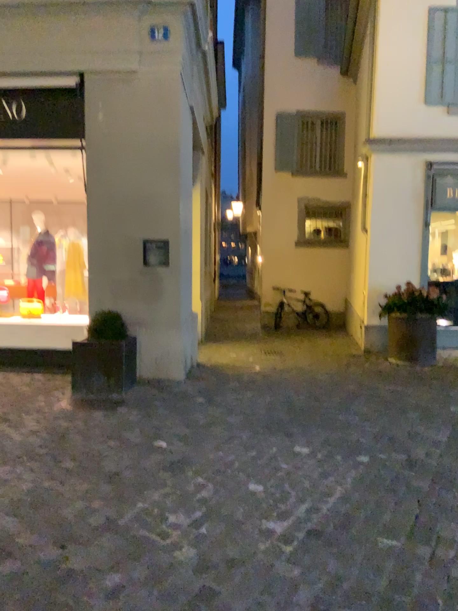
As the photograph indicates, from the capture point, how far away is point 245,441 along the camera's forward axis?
3604 millimetres

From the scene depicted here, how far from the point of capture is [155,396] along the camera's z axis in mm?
4770

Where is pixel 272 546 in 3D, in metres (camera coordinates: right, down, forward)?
(0.19, 1.08, 2.21)

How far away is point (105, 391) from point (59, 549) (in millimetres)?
2620

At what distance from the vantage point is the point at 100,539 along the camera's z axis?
89.2 inches

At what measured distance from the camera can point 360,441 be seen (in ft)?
12.1

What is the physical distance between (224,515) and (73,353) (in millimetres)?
2966

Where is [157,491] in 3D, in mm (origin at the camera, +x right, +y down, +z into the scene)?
(-380, 1039, 2738)

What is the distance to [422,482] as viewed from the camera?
2.97 metres

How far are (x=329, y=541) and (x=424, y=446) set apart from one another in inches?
64.1

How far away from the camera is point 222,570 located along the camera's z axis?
2041 millimetres

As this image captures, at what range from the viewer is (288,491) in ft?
9.07

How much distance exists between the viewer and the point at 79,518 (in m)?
2.46

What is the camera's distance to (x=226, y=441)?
141 inches

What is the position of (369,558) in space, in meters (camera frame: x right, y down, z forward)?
(0.60, 1.10, 2.15)

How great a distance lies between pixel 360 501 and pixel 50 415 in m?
2.55
